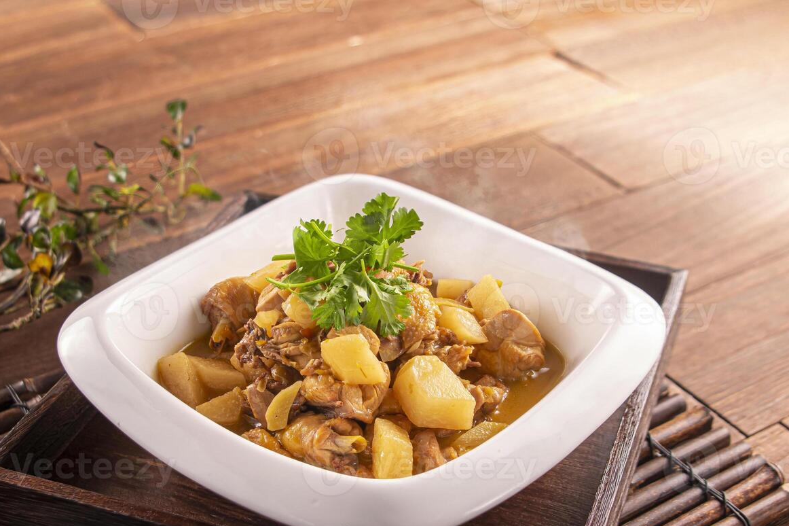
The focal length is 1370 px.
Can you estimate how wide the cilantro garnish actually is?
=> Close to 0.057 m.
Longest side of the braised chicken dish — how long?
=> 0.162 m end to end.
